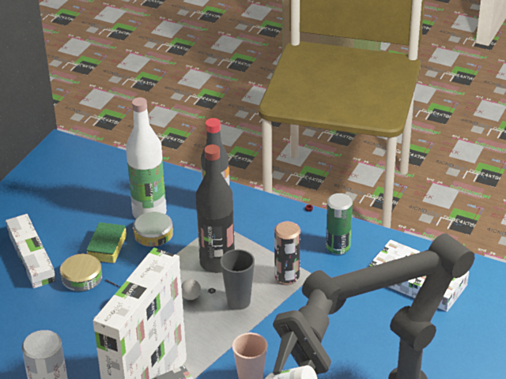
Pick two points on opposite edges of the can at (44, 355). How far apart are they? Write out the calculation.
Real size ≈ 7.3 cm
Edges: (23, 359), (62, 353)
Size in pixels = √((62 − 23)² + (359 − 353)²) = 39 px
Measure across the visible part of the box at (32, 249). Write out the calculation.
Real size ≈ 5.2 cm
Edges: (19, 256), (41, 245)
Size in pixels = √((41 − 19)² + (256 − 245)²) = 25 px
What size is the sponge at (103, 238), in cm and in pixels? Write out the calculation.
Real size ≈ 6.8 cm
Edges: (93, 234), (120, 247)
Size in pixels = √((120 − 93)² + (247 − 234)²) = 30 px
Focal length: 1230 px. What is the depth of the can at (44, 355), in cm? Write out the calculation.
Distance from the camera = focal length × real size / size in pixels = 1230 × 7.3 / 39 = 230.2 cm
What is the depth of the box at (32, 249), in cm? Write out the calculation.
Distance from the camera = focal length × real size / size in pixels = 1230 × 5.2 / 25 = 255.8 cm
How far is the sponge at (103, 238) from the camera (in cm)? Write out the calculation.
Distance from the camera = focal length × real size / size in pixels = 1230 × 6.8 / 30 = 278.8 cm
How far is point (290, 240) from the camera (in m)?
2.481
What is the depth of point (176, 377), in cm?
215.1
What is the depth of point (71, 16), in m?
4.975
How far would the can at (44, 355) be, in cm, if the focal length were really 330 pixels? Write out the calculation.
Distance from the camera = focal length × real size / size in pixels = 330 × 7.3 / 39 = 61.8 cm
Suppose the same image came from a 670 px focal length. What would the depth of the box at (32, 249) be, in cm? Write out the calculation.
Distance from the camera = focal length × real size / size in pixels = 670 × 5.2 / 25 = 139.4 cm
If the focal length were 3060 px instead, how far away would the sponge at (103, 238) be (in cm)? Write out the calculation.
Distance from the camera = focal length × real size / size in pixels = 3060 × 6.8 / 30 = 693.6 cm
